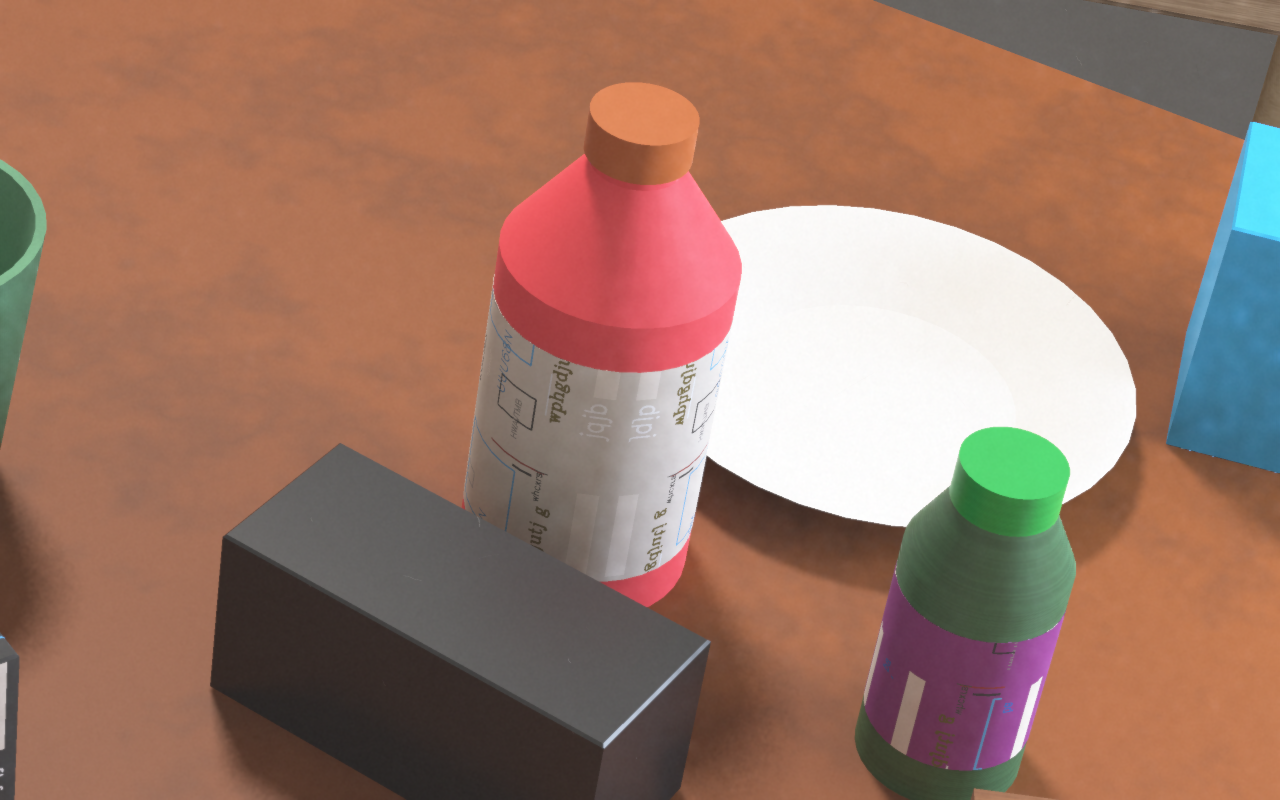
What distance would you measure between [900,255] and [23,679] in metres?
0.345

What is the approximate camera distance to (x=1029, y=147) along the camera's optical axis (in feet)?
3.971

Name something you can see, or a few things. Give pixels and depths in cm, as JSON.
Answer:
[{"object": "bottle", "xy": [970, 623], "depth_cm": 90.0}]

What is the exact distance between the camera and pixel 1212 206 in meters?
1.197

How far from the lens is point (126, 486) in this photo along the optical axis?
0.999 meters

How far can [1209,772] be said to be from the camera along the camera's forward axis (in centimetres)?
96.8

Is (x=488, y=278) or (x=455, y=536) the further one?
(x=488, y=278)

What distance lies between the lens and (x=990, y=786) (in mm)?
942

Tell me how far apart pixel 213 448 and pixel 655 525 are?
0.472ft

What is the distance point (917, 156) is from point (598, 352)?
30.5cm

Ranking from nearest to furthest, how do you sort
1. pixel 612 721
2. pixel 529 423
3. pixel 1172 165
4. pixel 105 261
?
pixel 612 721
pixel 529 423
pixel 105 261
pixel 1172 165

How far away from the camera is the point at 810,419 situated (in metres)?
1.063

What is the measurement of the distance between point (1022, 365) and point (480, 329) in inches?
6.93

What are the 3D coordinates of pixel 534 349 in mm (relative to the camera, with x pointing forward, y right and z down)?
(929, -29, -14)

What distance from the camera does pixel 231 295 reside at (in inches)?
42.44

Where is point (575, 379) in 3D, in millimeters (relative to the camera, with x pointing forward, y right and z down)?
(928, -18, -6)

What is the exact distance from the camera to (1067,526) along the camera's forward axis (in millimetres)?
1046

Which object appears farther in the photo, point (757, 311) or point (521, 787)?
point (757, 311)
